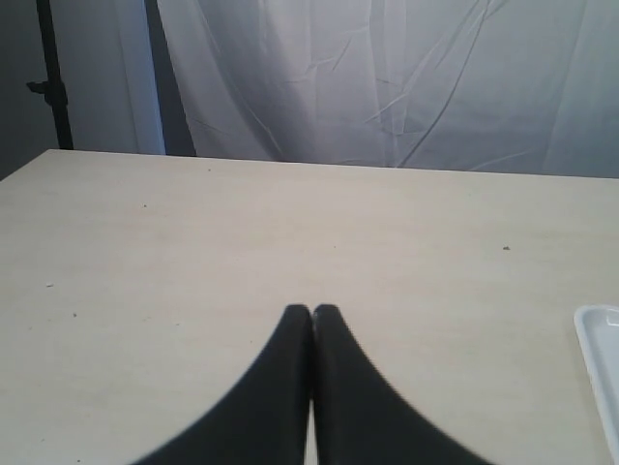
Question: Not the pixel distance, the real one: how far is the surface at (x=515, y=59) from the surface at (x=78, y=206)?
A) 662 millimetres
B) 346 millimetres
Answer: A

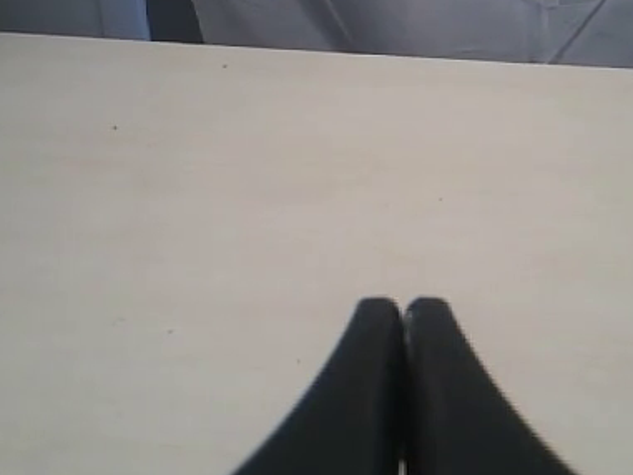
Question: Not the pixel distance, the real one: how far is the surface at (x=206, y=137) from the surface at (x=608, y=173)?
A) 150 millimetres
B) 499 millimetres
C) 908 millimetres
D) 274 millimetres
Answer: D

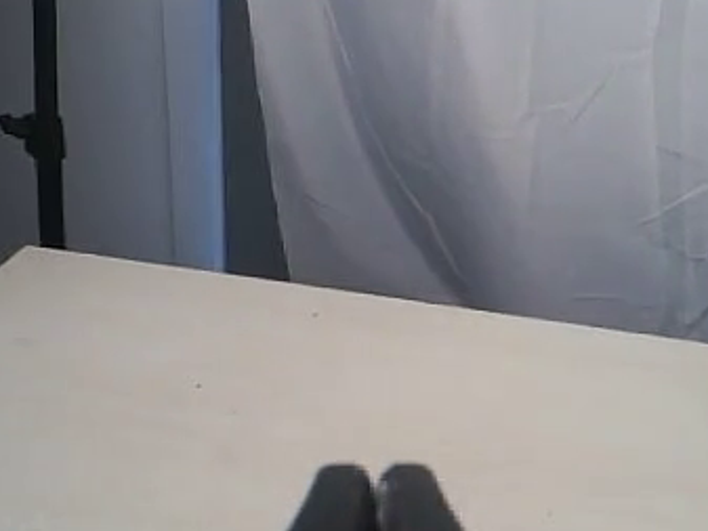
Question: Not the pixel distance, the real one: how far is the surface at (x=276, y=454) from the surface at (x=305, y=416)?
A) 197 millimetres
B) 118 millimetres
C) 43 millimetres
D) 71 millimetres
Answer: C

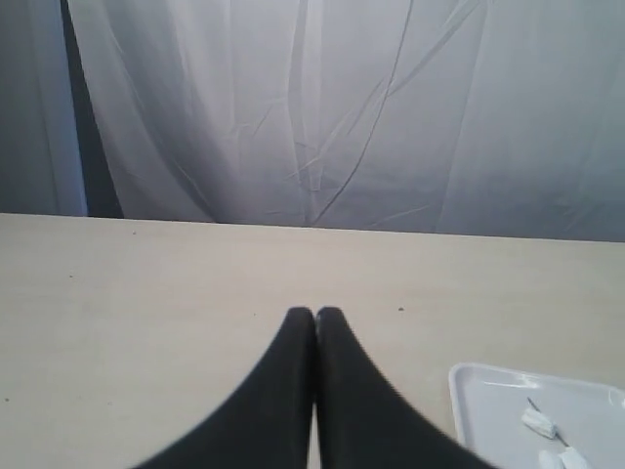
Question: Not the pixel distance, the real one: how far is the surface at (x=128, y=318) from the surface at (x=291, y=170)?
A) 676 millimetres
B) 440 millimetres
Answer: B

